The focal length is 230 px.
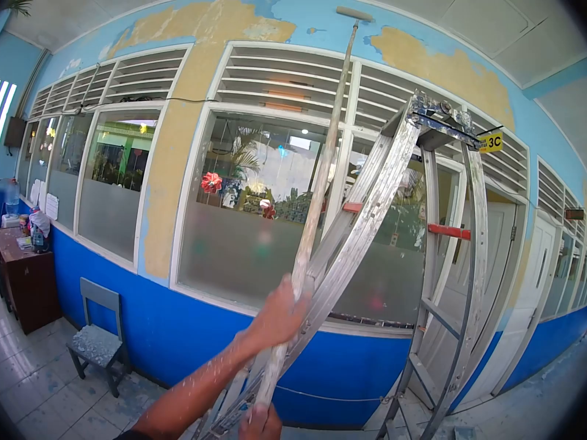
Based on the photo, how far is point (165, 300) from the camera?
1.163 metres

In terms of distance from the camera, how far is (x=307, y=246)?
0.391 meters

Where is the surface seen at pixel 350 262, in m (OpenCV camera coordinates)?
(0.120, 0.089, 0.457)

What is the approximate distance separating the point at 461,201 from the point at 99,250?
2.534 m

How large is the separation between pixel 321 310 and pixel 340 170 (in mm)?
781

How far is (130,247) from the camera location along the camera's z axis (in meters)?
1.190

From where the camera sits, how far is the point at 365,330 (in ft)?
3.658

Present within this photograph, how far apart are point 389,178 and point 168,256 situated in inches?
47.15

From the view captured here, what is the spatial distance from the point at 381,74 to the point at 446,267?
1214 mm

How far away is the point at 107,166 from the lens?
3.455 m

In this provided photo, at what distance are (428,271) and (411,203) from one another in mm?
2841

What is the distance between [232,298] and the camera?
1.185 metres

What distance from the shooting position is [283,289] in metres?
0.350

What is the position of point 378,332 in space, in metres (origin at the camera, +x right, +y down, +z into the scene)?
(0.488, 0.646, 1.111)

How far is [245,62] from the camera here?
3.794ft

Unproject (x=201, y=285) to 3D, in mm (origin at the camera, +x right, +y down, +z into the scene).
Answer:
(-521, 377, 1173)

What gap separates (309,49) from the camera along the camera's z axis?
1047mm
